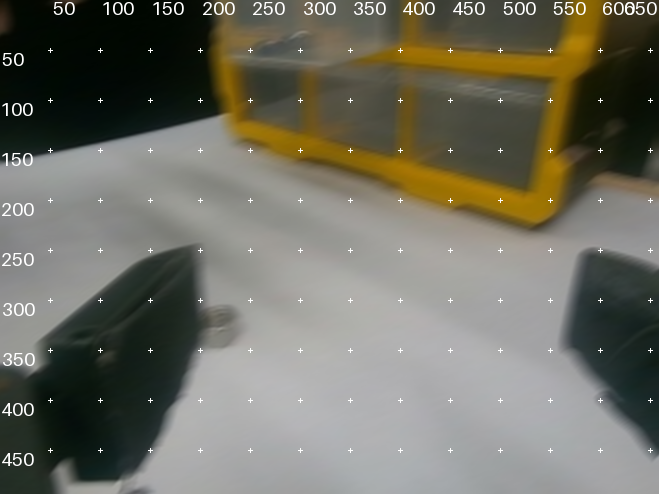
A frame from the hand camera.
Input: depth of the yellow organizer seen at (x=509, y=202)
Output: Estimated at 32 cm.
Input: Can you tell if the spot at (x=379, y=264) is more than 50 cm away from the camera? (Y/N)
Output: N.
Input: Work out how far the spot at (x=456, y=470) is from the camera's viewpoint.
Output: Looks like 17 cm.
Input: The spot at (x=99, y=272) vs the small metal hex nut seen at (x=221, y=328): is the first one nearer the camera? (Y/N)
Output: N.
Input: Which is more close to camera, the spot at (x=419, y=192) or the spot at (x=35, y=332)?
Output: Pretty sure it's the spot at (x=35, y=332).
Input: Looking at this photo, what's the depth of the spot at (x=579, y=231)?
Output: I'd say 33 cm.
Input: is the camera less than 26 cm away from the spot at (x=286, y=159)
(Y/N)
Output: N.
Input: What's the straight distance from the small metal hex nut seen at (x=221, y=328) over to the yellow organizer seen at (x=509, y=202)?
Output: 22 cm or so.
